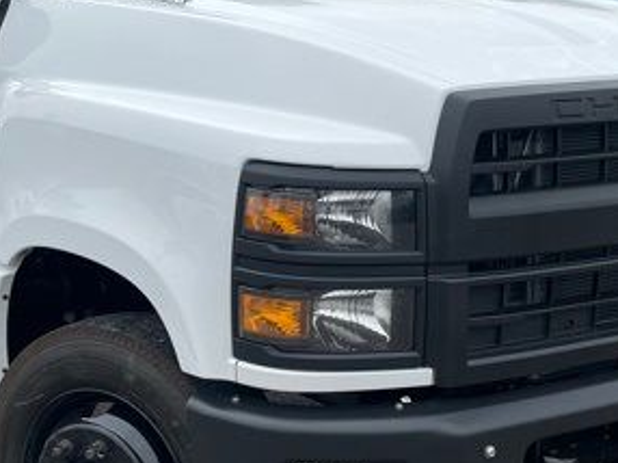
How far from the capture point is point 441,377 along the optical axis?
2.62 meters

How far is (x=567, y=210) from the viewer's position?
2695 mm

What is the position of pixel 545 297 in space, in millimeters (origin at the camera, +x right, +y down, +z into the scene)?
(491, 138, 2751)

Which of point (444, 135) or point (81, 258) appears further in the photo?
point (81, 258)

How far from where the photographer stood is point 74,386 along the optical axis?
3.04m

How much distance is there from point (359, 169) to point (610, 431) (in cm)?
92

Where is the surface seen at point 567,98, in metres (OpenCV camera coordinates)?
(0.52, -0.27, 2.70)

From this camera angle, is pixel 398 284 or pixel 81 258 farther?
pixel 81 258

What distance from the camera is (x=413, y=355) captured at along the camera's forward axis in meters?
2.60

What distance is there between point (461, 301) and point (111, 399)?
0.91 meters

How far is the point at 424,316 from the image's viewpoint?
259 centimetres

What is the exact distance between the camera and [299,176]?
2.56 meters

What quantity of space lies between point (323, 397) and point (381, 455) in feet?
0.58

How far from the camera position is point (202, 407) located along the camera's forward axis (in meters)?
2.69

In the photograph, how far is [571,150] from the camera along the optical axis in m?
2.74

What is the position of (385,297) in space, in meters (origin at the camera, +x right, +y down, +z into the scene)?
(0.15, 0.13, 2.59)

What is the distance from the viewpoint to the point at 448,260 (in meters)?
2.57

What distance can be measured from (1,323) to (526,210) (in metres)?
1.53

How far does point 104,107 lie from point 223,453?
90 cm

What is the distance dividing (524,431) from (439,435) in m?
0.19

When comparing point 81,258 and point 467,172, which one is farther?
point 81,258
